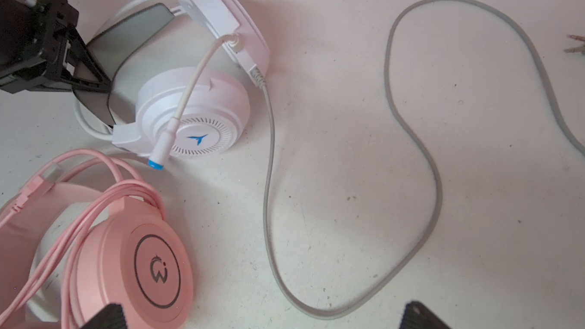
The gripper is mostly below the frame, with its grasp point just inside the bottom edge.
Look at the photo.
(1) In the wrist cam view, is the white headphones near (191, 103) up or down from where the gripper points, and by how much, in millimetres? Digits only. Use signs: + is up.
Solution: 14
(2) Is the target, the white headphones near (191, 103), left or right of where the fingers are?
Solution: left
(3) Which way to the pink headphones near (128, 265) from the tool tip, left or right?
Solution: left
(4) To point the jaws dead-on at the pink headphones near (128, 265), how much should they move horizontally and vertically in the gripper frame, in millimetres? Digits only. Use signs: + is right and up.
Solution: -89, -64
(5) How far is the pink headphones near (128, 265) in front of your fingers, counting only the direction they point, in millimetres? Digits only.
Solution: 83
